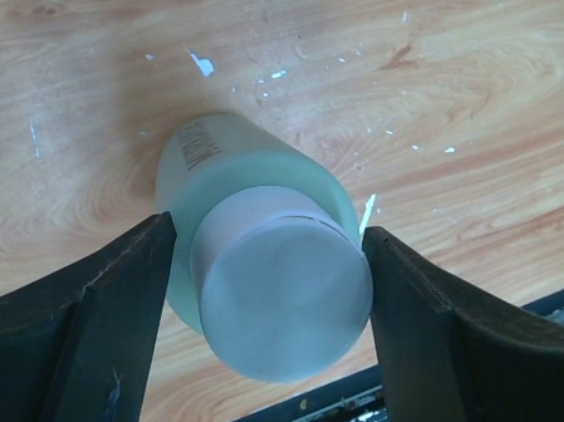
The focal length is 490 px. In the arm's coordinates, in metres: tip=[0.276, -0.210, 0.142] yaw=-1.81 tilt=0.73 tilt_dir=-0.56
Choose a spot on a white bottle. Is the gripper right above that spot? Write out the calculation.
White bottle: at (273, 278)
Going straight down, the gripper lands at: (265, 231)
Error right in the picture ≈ -0.006 m
Error up in the picture ≈ -0.001 m
Picture right, in the arm's axes = (cos(yaw), sin(yaw)) = (cos(-1.81), sin(-1.81)) = (-0.237, -0.972)
Picture up, in the arm's axes = (-sin(yaw), cos(yaw)) = (0.972, -0.237)
Move = error right × picture right + error up × picture up = -0.006 × (-0.237, -0.972) + (-0.001) × (0.972, -0.237) = (0.000, 0.006) m
New position = tip + move = (0.276, -0.210) + (0.000, 0.006) = (0.276, -0.204) m
Length of the move = √(0.000² + 0.006²) = 0.006 m
Lined up (within 0.02 m)? 0.006 < 0.02, so yes
